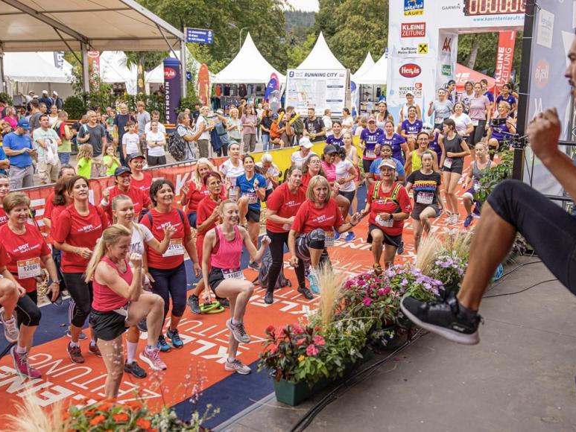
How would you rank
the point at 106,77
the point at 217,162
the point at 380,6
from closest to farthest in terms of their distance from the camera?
1. the point at 217,162
2. the point at 106,77
3. the point at 380,6

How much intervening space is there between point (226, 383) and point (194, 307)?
1989mm

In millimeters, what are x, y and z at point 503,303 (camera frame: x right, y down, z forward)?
(2208, 898, 6041)

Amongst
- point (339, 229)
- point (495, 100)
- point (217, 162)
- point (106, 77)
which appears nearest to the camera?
point (339, 229)

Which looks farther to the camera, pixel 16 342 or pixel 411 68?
pixel 411 68

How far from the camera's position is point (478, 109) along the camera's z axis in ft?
54.8

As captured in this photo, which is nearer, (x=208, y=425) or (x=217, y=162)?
(x=208, y=425)

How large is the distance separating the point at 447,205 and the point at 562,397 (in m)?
8.70

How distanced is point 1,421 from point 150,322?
1.36 meters

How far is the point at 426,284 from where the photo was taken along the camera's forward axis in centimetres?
547

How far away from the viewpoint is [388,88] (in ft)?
69.0

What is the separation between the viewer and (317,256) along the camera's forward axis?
7518 millimetres

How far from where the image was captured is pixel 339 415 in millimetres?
4027

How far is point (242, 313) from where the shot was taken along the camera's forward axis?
5.58m

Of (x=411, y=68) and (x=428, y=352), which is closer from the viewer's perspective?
(x=428, y=352)

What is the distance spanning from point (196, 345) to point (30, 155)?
698cm

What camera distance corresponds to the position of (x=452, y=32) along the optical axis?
2024cm

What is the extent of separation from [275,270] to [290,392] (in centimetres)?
360

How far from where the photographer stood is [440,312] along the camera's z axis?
273 cm

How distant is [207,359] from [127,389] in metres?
0.84

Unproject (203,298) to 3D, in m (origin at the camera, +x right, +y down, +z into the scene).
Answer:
(-0.95, 0.92, 6.77)

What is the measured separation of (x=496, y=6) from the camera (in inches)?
722

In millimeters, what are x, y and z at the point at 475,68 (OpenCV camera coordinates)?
(17849, -14050, 56357)
